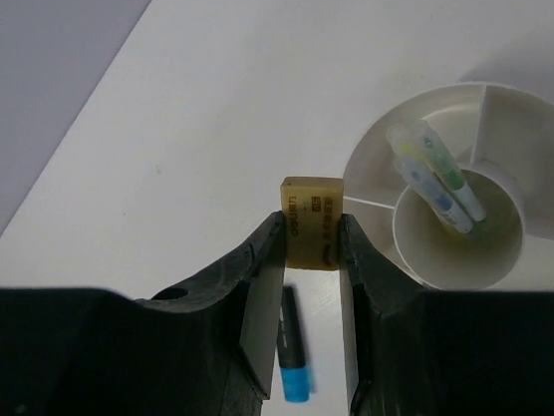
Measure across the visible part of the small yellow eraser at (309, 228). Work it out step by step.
Physical size ~ 3.5 cm
Edges: (308, 268), (312, 176)
Apparent size = sqrt((312 - 308)**2 + (268 - 176)**2) = 92 px
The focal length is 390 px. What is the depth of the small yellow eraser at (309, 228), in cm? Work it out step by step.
Depth = focal length * physical size / apparent size = 390 * 3.5 / 92 = 14.8 cm
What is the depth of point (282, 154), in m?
0.365
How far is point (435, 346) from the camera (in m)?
0.032
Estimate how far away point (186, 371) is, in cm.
5.6
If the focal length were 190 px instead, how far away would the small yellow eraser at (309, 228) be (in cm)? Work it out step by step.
Depth = focal length * physical size / apparent size = 190 * 3.5 / 92 = 7.2 cm
